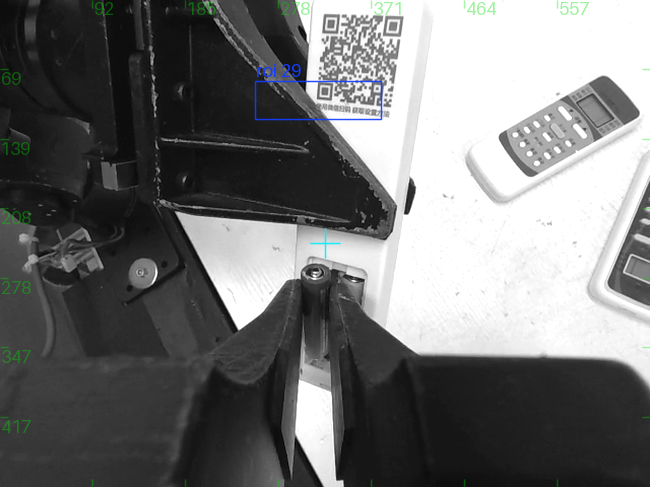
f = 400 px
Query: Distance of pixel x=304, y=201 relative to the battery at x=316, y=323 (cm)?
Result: About 4.5 centimetres, straight-line.
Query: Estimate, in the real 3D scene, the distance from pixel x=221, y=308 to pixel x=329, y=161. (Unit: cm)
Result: Straight line: 26.4 centimetres.
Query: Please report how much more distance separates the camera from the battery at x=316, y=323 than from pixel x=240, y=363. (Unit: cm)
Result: The battery at x=316, y=323 is 7.2 centimetres farther back.
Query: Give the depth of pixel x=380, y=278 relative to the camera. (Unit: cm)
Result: That's 14.0 centimetres.
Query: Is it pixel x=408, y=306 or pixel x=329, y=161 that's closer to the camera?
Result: I'd say pixel x=329, y=161.
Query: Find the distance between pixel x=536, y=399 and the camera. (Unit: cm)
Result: About 3.2 centimetres.
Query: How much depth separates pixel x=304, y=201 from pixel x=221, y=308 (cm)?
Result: About 22.5 centimetres.
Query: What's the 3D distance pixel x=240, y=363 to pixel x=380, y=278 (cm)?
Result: They're about 7.5 centimetres apart.
